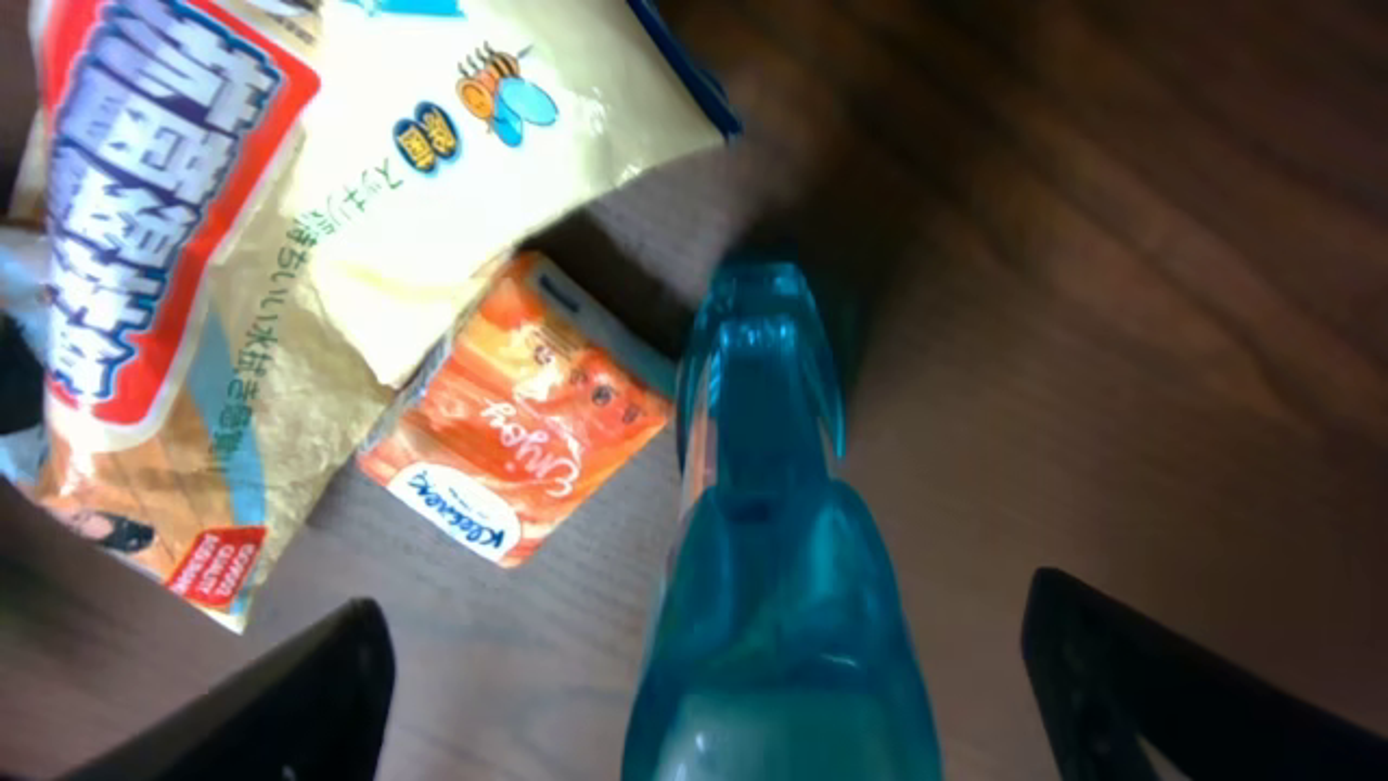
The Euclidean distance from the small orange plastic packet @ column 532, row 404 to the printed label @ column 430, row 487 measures 3.9cm.
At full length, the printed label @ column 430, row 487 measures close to 3.5cm.
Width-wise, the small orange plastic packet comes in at 7.5cm.
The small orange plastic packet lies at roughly 17.4cm from the camera.
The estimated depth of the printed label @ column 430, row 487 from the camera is 18.5cm.
